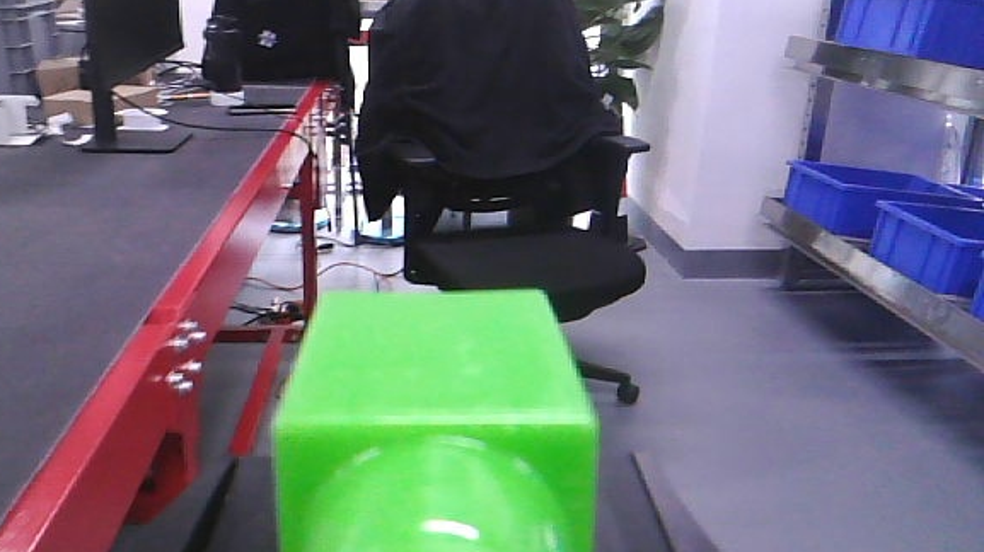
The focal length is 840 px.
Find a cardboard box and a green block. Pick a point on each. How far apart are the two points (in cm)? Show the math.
Cardboard box: pixel (72, 103), depth ≈ 187.3 cm
Green block: pixel (435, 425), depth ≈ 8.6 cm
Offset across the image ≈ 85.6 cm
Depth offset = 187.3 - 8.6 = 178.7 cm
Total distance = sqrt(offset across the image^2 + depth offset^2) = sqrt(85.6^2 + 178.7^2) = 198.1 cm
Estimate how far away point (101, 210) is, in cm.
127.2
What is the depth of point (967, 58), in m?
2.14
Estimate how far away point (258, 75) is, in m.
2.44
